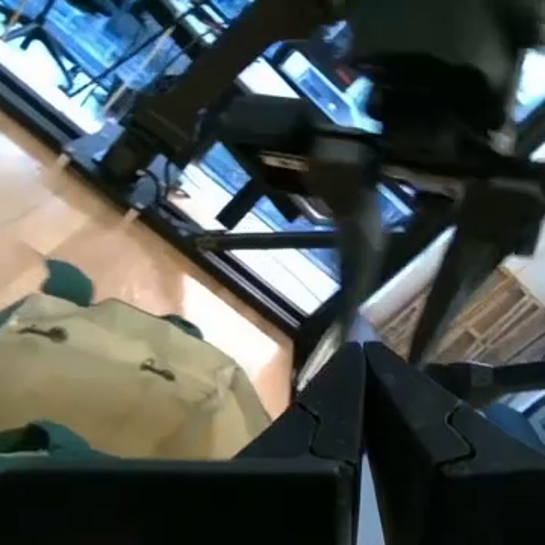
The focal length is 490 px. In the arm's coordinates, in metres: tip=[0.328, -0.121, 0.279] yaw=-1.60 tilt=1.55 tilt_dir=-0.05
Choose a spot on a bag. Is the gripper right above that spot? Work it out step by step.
Bag: pixel (52, 394)
Where the gripper would land: below the picture
Offset right in the picture ≈ -0.036 m
Offset up in the picture ≈ 0.133 m
Picture right, in the arm's axes = (cos(yaw), sin(yaw)) = (cos(-1.60), sin(-1.60)) = (-0.029, -1.000)
Picture up, in the arm's axes = (-sin(yaw), cos(yaw)) = (1.000, -0.029)
Move = offset right × picture right + offset up × picture up = -0.036 × (-0.029, -1.000) + 0.133 × (1.000, -0.029) = (0.134, 0.032) m
Goal = tip + move = (0.328, -0.121) + (0.134, 0.032) = (0.462, -0.089) m
Distance to move = √(0.134² + 0.032²) = 0.138 m
Lined up (within 0.02 m)? 0.138 ≥ 0.02, so no
